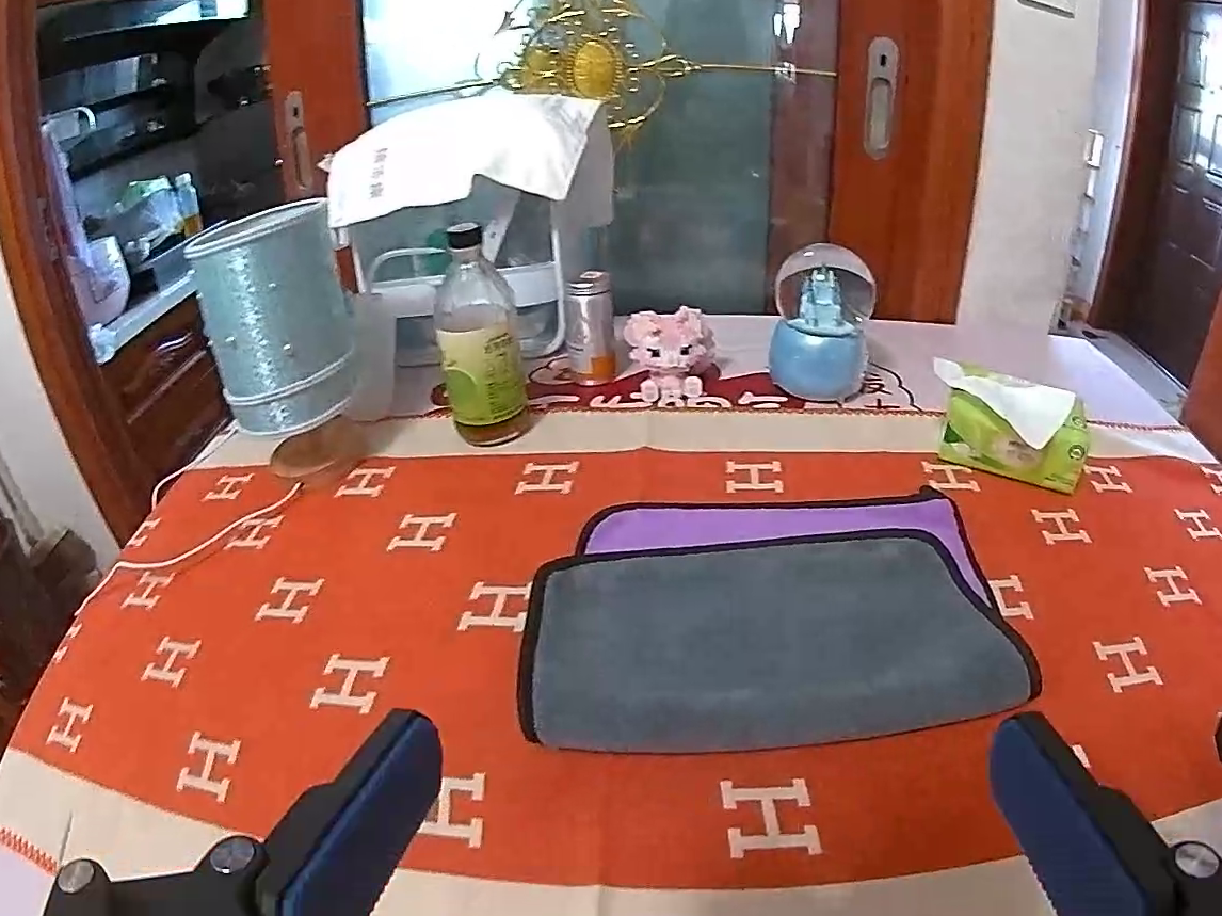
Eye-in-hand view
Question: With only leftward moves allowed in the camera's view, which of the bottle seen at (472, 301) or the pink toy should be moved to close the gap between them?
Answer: the pink toy

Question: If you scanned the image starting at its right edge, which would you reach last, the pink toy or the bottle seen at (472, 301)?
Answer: the bottle

